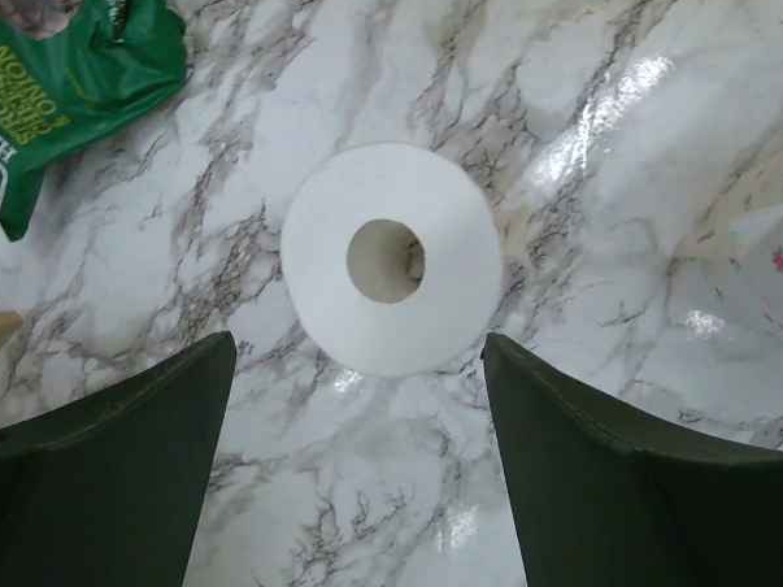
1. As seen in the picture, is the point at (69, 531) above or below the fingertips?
In the picture, the point at (69, 531) is below the fingertips.
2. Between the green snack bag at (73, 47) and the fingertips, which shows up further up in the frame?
The green snack bag at (73, 47) is further up in the frame.
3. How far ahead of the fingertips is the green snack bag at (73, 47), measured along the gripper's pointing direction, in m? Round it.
Roughly 0.28 m.
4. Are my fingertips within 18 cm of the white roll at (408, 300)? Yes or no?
Yes
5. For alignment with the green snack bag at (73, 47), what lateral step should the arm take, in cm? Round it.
Probably 21 cm to the left.
